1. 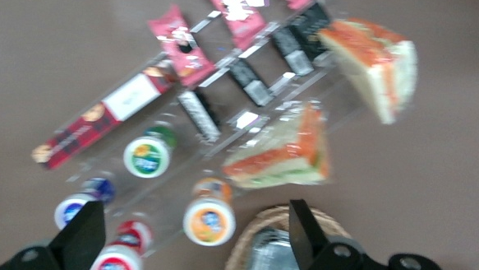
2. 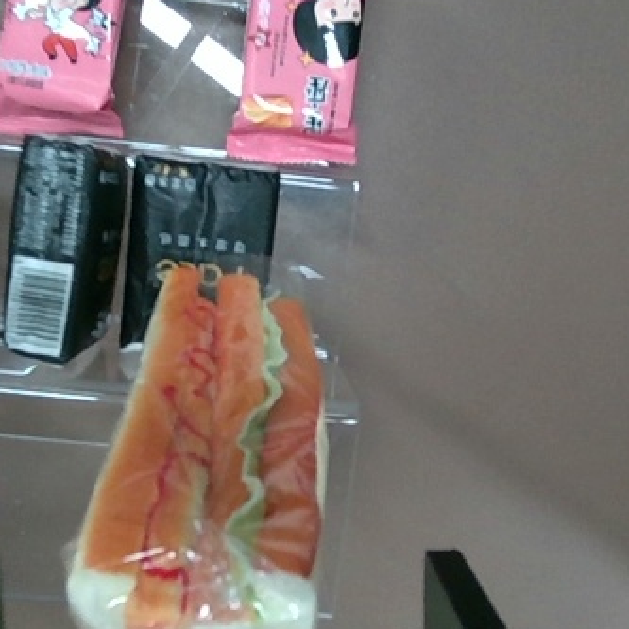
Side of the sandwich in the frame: left.
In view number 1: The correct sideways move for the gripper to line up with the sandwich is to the right.
